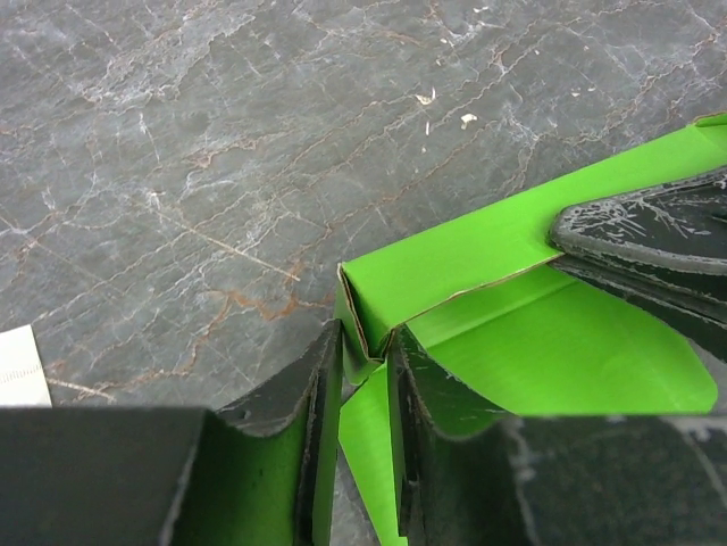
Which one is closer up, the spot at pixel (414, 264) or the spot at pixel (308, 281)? spot at pixel (414, 264)
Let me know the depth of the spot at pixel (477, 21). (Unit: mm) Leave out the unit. 252
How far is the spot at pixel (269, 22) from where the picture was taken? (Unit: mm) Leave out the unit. 241
